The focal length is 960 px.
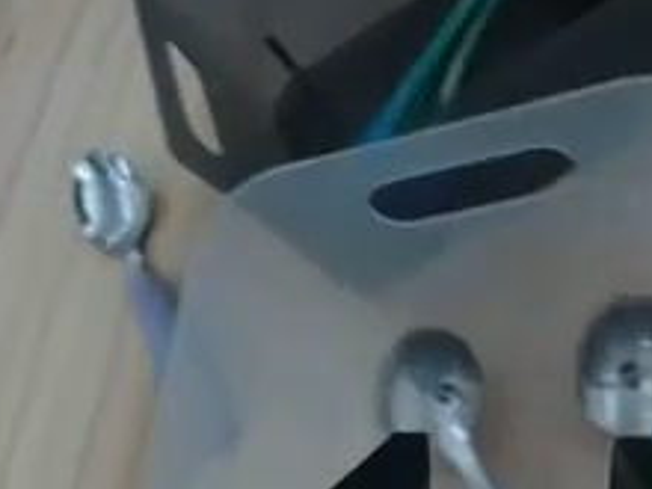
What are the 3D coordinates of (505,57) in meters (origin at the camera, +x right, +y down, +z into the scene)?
(0.066, -0.068, 0.351)

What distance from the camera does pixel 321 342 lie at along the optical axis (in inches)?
12.63

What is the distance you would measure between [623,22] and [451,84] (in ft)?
0.284

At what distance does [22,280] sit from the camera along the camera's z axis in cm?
43.2

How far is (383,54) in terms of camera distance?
39.5 cm

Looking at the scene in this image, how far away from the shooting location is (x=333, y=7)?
0.400m

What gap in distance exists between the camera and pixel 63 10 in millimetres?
551

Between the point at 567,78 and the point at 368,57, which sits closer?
the point at 567,78

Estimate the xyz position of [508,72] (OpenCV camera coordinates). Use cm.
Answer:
(5.3, -4.9, 27.8)

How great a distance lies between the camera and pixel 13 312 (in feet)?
1.383

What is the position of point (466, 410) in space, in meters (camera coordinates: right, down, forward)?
(0.041, 0.048, 0.275)

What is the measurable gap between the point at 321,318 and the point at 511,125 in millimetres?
115

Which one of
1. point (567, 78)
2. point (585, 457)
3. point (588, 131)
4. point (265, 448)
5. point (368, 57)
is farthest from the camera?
point (368, 57)

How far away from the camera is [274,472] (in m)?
0.305

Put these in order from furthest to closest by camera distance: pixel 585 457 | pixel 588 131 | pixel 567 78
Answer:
pixel 567 78, pixel 585 457, pixel 588 131

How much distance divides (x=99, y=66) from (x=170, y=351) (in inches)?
7.80

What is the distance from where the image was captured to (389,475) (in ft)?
0.296

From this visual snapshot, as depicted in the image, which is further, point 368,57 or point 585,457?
point 368,57

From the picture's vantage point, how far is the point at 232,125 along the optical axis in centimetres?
41.6

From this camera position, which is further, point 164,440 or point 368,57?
point 368,57

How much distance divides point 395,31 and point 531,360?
0.173 meters

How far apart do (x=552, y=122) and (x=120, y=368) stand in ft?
0.674

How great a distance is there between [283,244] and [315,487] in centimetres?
7.6
